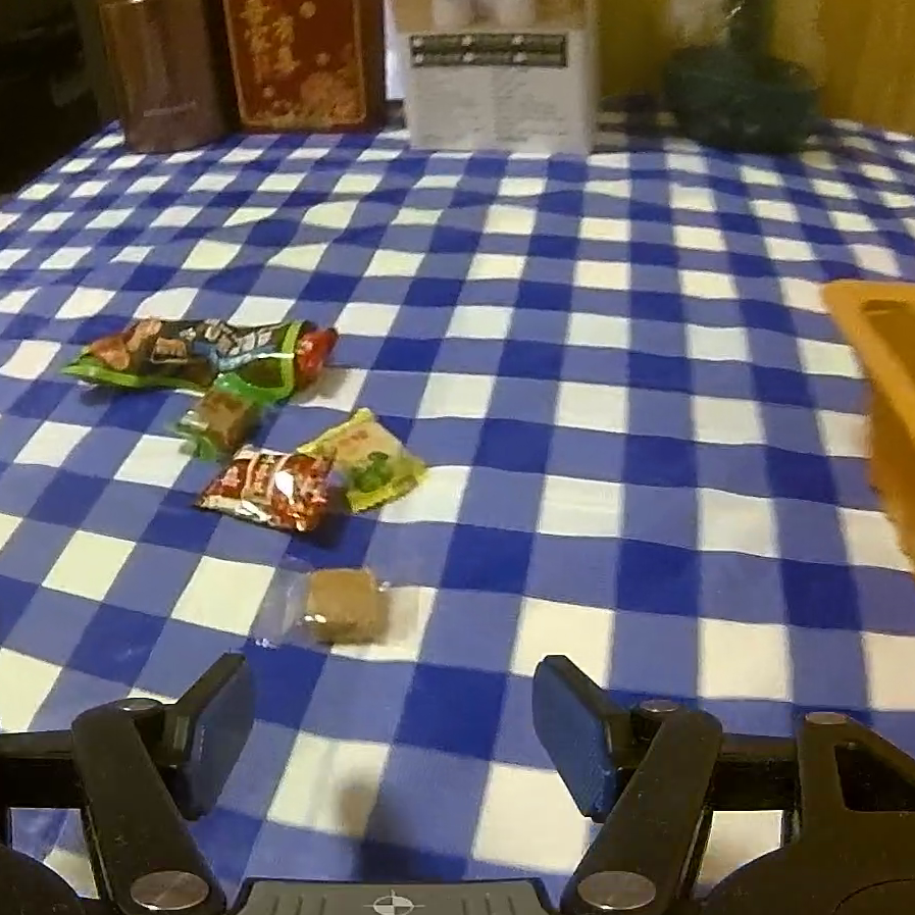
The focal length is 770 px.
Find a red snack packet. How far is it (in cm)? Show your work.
Location: (271, 488)
Edges: (259, 523), (271, 449)
Apparent span = √((271 - 259)² + (523 - 449)²) = 75 px
True span ≈ 2.6 cm
Distance from the camera = focal length × true span / apparent span = 770 × 2.6 / 75 = 26.7 cm
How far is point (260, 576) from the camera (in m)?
0.243
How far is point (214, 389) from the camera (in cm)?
30.3
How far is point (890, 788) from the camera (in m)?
0.069
